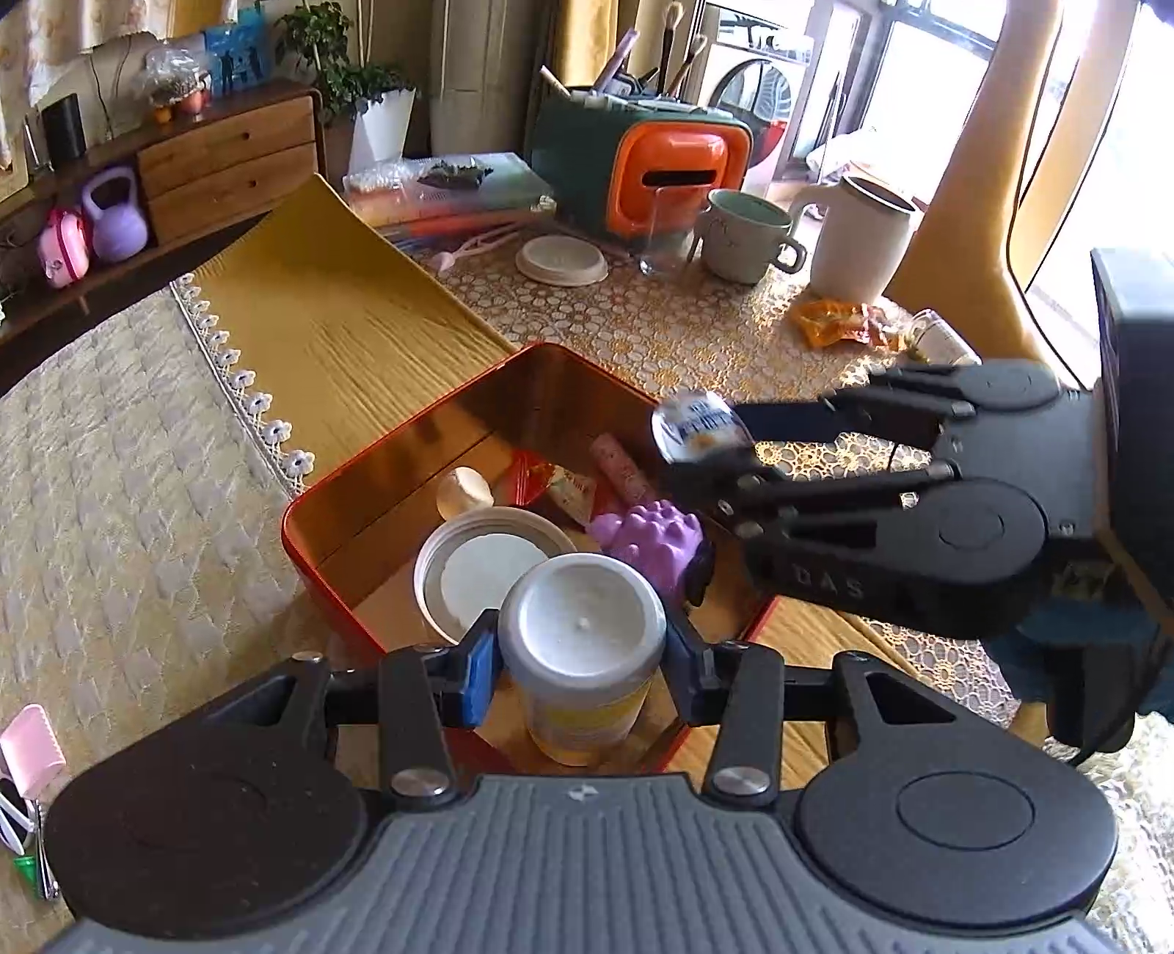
does moving the cream ball located at (464,490) to the white-capped yellow bottle located at (588,654) mean bringing it closer to the camera or farther from the camera? closer
If the robot picked up the yellow runner located at (323,309), would it need to carry it left or right to reach the small pink tube located at (621,463)? right
Seen from the camera, does the round white lid located at (470,566) have to move closer or farther to get over to the green mug located at (742,235)? farther
For the cream ball located at (464,490) to reach the white jug located at (863,243), which depth direction relative to the camera is needed: farther or closer? farther
Hey, the place where the round white lid located at (470,566) is: how would the purple knobbly toy located at (650,540) have to move to get there, in the camera's left/right, up/down and forward/back? Answer in millimeters. 80 millimetres left, 13 millimetres down, 10 millimetres forward
